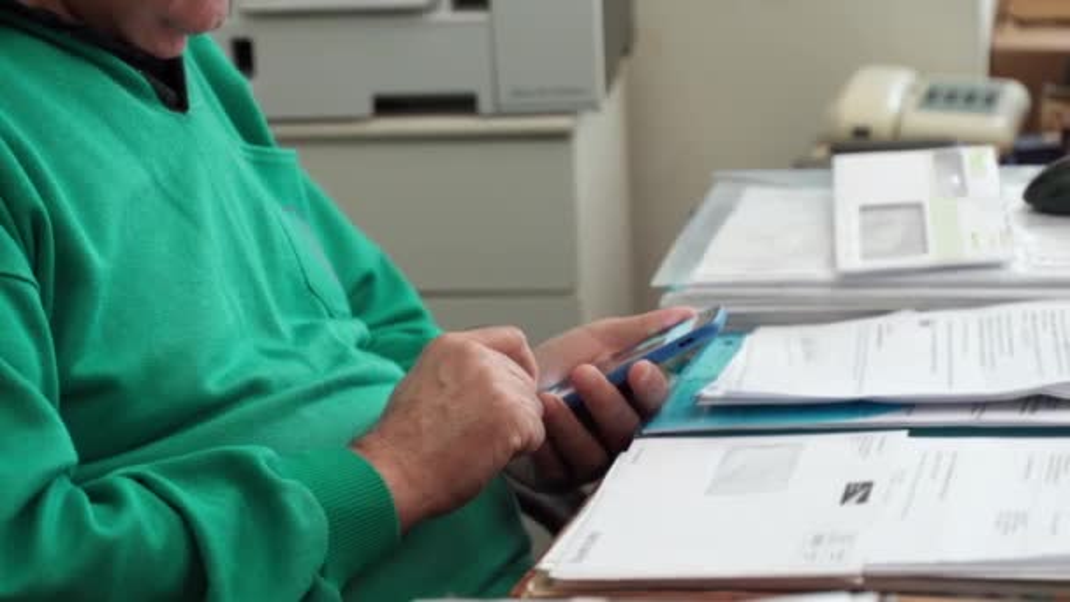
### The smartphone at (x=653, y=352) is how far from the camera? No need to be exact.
I'd say 170 centimetres.

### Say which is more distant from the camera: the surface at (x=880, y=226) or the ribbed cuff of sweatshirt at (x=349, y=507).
The surface at (x=880, y=226).

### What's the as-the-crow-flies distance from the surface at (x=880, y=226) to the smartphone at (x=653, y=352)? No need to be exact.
My estimate is 31 centimetres.

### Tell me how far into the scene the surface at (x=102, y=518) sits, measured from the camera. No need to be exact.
Maybe 149 centimetres.

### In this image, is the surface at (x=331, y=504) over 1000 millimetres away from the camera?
yes

